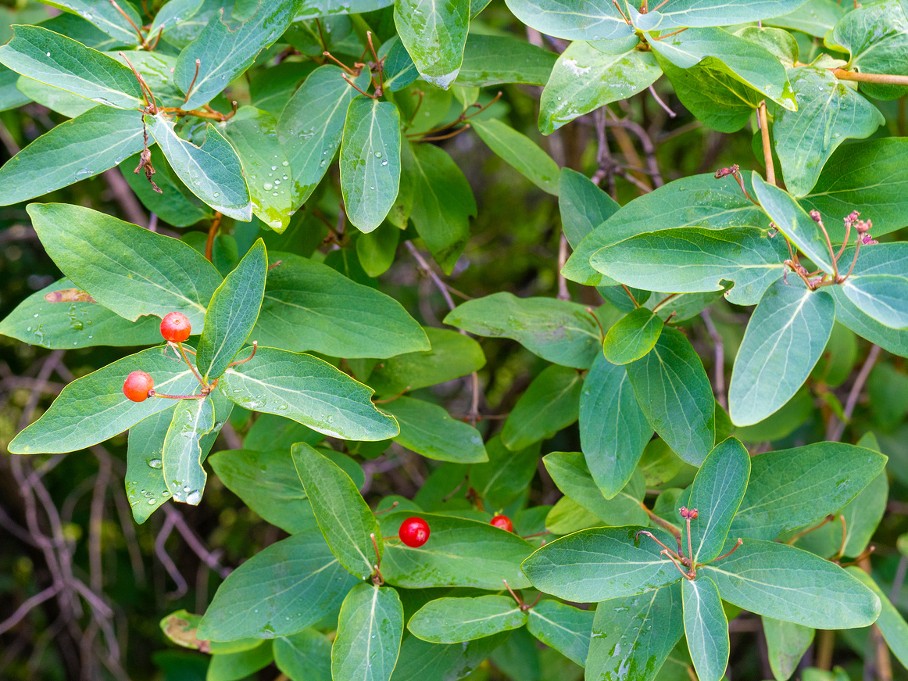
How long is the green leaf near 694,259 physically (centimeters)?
5.5 cm
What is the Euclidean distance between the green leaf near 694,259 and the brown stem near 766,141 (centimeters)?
5.9 cm
